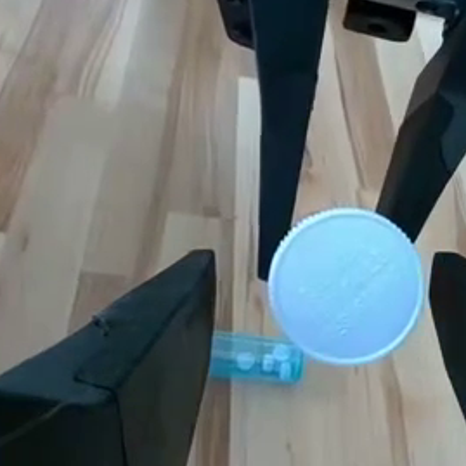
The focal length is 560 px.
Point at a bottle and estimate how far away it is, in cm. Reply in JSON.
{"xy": [250, 357], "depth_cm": 29.8}
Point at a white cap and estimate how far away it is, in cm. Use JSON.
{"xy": [345, 286], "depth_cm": 9.3}
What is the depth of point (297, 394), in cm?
30.4
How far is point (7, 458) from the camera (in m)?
0.036
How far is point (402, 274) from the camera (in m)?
0.093
